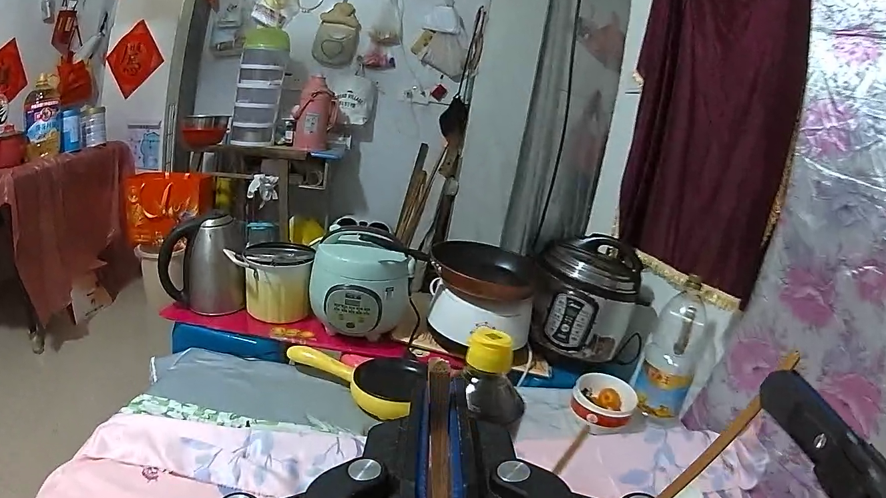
Seen from the camera, in which direction would pushing the kettle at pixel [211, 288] sideways first bring it nearer to the yellow cap at pixel [490, 352]: left or right?
Answer: right
If the yellow cap at pixel [490, 352] and the kettle traded places in a tray, with the yellow cap at pixel [490, 352] moving to where the kettle is, which way in the image would the yellow cap at pixel [490, 352] move, left or right?
Answer: left
